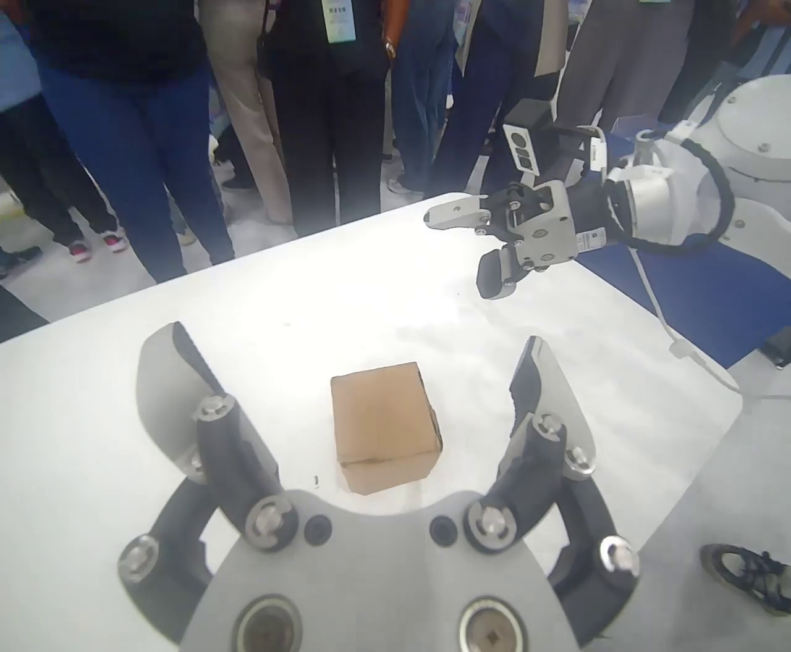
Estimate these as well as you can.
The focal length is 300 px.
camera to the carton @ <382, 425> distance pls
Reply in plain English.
From the lens, the carton @ <382, 425> is about 238 millimetres away.
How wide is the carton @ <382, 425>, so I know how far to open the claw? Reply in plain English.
The real-world width of the carton @ <382, 425> is close to 83 millimetres.
